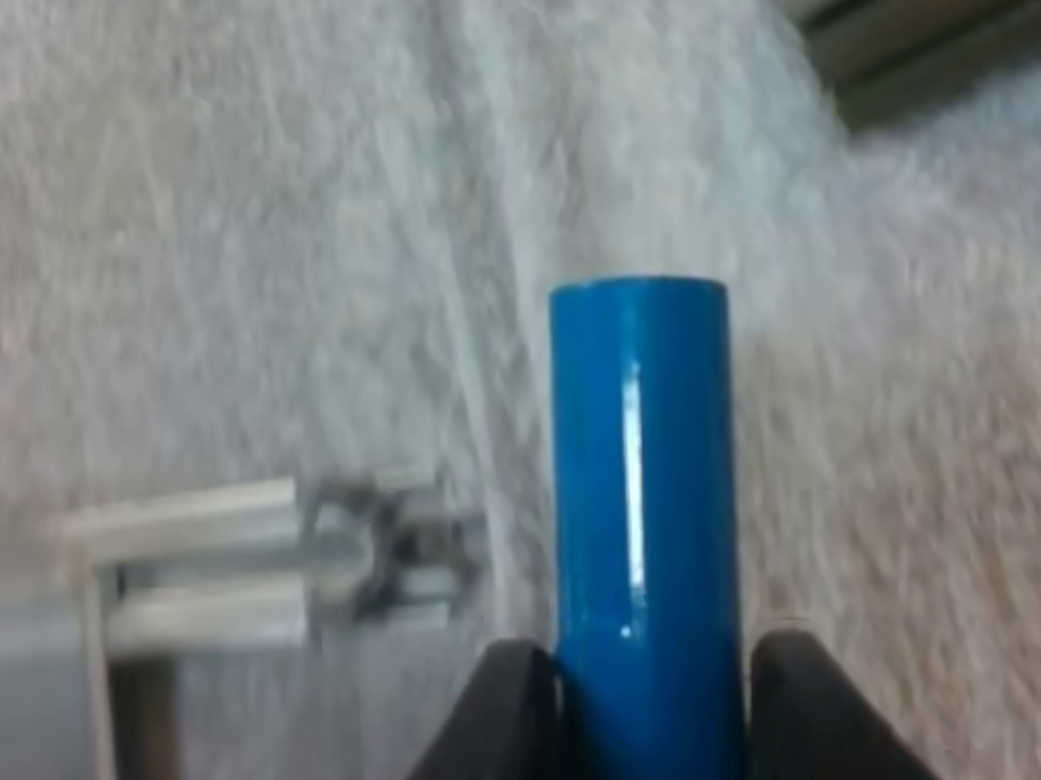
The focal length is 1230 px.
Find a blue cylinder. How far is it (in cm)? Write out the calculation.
Location: (643, 343)
Edges: (557, 550), (734, 543)
Size in the image = √((734 − 557)² + (550 − 543)²) = 177 px
True size ≈ 1.5 cm
Distance = focal length × true size / size in the image = 1230 × 1.5 / 177 = 10.4 cm
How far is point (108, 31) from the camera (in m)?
0.25
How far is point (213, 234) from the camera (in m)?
0.23
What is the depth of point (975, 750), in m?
0.17
